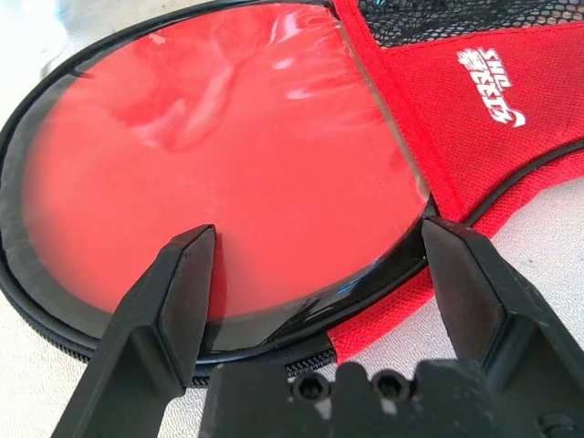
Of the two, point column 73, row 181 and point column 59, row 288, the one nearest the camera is point column 59, row 288.
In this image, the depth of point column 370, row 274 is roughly 12.4 centimetres.
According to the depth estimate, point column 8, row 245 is 14.3 centimetres from the camera.
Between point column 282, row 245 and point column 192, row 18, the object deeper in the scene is point column 192, row 18.
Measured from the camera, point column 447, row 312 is 10.3 centimetres away.
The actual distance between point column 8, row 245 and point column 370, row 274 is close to 14.3 centimetres.
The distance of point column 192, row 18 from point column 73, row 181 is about 11.4 centimetres.
